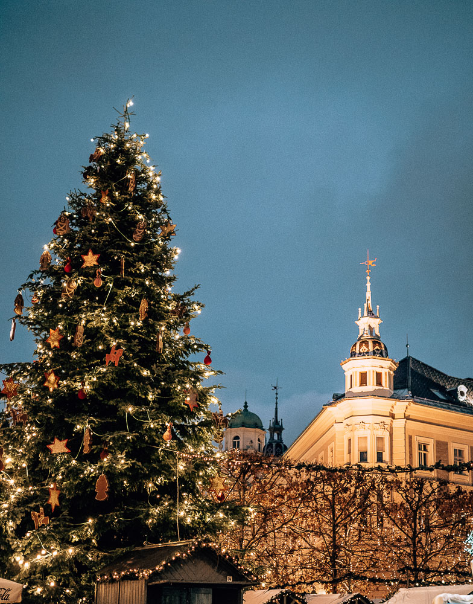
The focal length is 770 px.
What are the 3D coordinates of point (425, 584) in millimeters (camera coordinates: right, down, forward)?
(5143, 7710, 21047)

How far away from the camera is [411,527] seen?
25828mm

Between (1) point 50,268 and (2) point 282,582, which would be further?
(2) point 282,582

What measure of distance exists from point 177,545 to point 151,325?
5651 millimetres

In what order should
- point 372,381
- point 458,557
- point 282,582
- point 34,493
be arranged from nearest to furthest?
point 34,493 → point 282,582 → point 458,557 → point 372,381

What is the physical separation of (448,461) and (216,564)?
3471 cm

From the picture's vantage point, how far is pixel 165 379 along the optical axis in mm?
18562

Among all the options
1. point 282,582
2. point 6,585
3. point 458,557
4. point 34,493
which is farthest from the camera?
point 458,557

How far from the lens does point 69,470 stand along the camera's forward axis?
16.5m

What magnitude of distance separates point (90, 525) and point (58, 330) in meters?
4.52

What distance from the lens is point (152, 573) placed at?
1459cm

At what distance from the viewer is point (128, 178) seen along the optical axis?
63.1ft

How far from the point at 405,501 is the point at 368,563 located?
3.03 metres

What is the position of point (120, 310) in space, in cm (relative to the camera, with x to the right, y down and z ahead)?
(-278, 19, 1844)

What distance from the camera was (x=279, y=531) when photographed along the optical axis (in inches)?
1045

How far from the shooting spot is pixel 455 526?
26.5 meters

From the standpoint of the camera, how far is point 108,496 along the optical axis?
680 inches

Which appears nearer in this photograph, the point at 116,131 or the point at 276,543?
the point at 116,131

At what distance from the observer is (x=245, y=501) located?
82.3 feet

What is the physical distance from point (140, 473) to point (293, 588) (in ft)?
25.5

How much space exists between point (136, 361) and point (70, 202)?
4.45 metres

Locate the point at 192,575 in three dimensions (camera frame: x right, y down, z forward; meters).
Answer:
(-0.86, 5.36, 15.12)

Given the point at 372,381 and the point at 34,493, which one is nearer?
the point at 34,493
